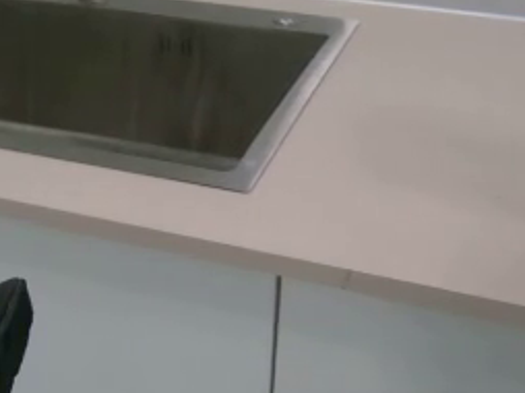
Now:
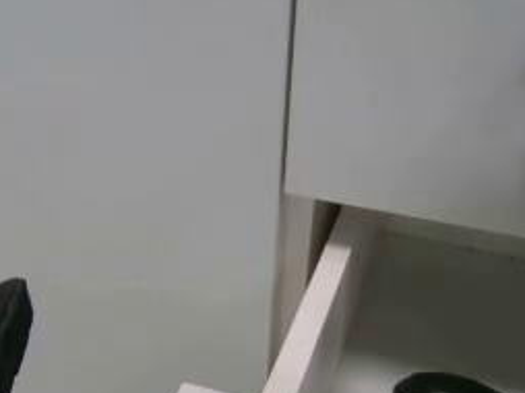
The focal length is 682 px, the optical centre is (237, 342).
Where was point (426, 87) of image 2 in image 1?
out of view
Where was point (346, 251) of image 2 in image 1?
out of view
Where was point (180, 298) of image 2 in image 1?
out of view
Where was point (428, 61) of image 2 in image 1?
out of view
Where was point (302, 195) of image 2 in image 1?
out of view
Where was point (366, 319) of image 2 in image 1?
out of view
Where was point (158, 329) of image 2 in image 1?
out of view
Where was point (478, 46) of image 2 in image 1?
out of view
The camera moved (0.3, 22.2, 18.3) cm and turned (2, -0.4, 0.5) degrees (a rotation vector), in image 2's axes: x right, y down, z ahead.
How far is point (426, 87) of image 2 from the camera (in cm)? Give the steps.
Same point in image 1: out of view, so can't triangulate
Depth by eye: about 37.7 cm
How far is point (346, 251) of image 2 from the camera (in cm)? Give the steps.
Same point in image 1: out of view, so can't triangulate
Depth by eye: about 45.5 cm
